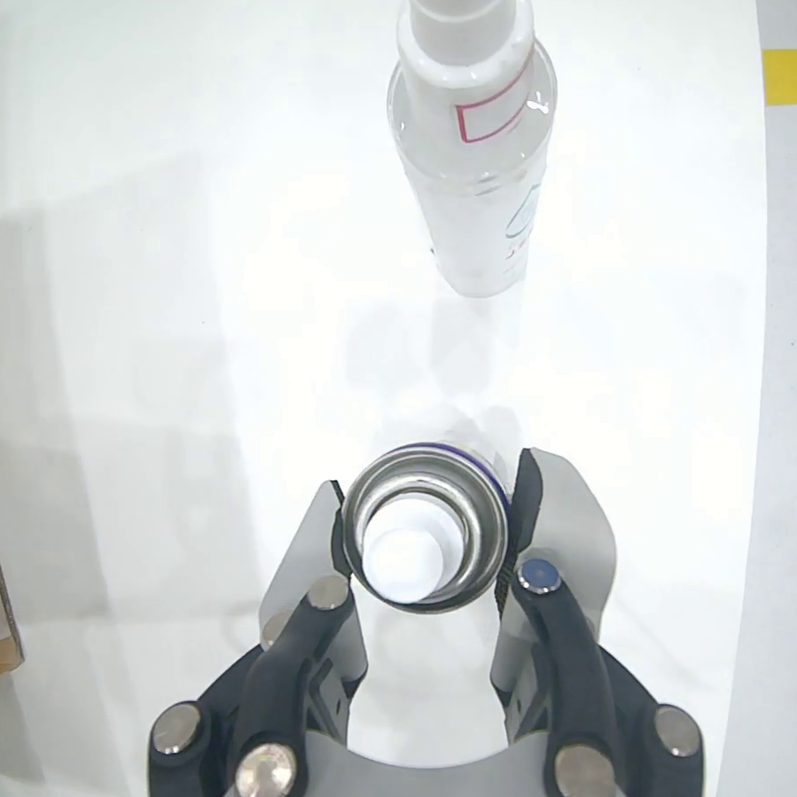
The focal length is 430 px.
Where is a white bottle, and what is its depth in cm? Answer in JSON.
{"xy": [472, 93], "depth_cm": 7.1}
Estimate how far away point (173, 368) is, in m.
0.213
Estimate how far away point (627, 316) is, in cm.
18.2
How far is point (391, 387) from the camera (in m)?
0.200
